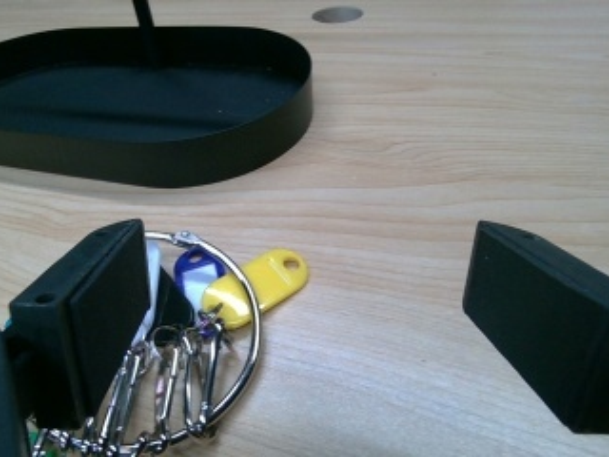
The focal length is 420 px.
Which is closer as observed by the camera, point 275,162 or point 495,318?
point 495,318

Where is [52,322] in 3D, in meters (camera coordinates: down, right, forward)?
(0.015, -0.039, 0.061)

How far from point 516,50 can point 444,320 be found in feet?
0.844

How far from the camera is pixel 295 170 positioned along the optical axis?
0.748 feet

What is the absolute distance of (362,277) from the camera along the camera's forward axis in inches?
6.82

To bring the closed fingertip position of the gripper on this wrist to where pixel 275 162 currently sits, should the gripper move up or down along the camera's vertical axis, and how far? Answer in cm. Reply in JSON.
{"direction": "up", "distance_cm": 4.4}

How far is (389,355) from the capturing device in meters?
0.148

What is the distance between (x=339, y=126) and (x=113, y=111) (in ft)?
0.543

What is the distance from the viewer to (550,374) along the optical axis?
0.245 feet

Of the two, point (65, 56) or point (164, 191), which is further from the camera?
point (65, 56)

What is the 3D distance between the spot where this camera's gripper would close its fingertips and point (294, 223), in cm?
8.6

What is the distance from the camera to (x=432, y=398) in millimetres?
136

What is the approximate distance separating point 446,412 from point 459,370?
0.052 ft

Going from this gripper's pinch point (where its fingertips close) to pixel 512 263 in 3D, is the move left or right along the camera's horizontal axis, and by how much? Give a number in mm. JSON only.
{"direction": "right", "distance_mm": 40}

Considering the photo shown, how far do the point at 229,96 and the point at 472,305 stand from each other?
0.803 ft

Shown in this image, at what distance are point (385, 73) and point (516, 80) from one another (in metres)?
0.086

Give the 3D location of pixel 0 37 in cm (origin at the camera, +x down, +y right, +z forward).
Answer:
(-21.9, -34.6, 44.2)

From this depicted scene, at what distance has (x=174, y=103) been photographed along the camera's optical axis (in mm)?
292

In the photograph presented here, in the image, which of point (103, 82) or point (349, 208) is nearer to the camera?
point (349, 208)

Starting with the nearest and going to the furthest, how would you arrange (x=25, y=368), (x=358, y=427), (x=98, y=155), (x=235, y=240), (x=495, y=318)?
(x=25, y=368)
(x=495, y=318)
(x=358, y=427)
(x=235, y=240)
(x=98, y=155)

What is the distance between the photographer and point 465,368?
143 mm

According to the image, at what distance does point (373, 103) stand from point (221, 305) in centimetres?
18.5

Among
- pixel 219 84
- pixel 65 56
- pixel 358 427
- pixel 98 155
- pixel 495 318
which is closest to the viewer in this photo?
pixel 495 318

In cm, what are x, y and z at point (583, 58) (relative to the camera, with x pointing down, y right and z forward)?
(-12.0, 19.4, 30.5)

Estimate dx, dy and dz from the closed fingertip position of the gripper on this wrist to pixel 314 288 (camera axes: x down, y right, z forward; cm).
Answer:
(1.8, 0.4, 5.7)

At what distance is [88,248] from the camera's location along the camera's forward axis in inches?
3.10

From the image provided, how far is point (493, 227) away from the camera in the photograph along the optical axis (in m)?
0.091
